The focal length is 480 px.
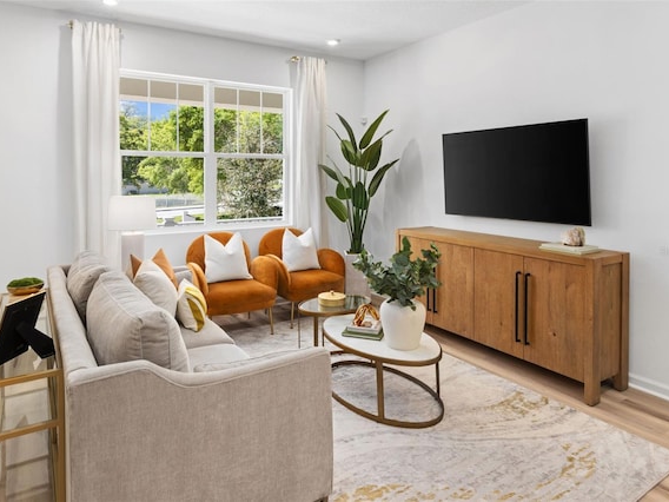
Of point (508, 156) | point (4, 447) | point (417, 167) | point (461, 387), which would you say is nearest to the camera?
point (4, 447)

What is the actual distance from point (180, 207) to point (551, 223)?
10.7 feet

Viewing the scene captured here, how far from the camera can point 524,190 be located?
366cm

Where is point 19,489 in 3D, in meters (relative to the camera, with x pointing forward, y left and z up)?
(2.03, 1.35, -1.02)

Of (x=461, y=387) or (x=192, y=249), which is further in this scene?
(x=192, y=249)

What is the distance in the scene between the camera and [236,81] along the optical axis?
471cm

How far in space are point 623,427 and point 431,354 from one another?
1.11 m

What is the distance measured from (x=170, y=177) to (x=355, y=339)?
8.89 ft

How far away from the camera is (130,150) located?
4304 mm

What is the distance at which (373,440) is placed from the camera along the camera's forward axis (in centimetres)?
245

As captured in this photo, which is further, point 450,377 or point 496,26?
point 496,26

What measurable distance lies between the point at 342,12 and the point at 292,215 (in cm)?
209

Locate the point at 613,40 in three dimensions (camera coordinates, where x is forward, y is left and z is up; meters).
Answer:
(3.15, -1.80, 1.36)

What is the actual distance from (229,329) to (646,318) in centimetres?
317

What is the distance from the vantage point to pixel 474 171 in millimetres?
4071

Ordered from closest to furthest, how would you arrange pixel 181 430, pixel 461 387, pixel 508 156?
pixel 181 430
pixel 461 387
pixel 508 156

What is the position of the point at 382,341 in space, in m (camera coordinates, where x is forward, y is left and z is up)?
(2.78, -0.27, -0.52)

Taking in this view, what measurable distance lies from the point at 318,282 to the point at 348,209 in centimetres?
113

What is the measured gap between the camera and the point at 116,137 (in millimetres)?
4022

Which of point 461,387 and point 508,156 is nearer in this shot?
point 461,387

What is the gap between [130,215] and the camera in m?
3.63

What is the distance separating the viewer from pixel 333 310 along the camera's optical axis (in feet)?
10.6

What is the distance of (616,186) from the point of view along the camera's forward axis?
3.18 m
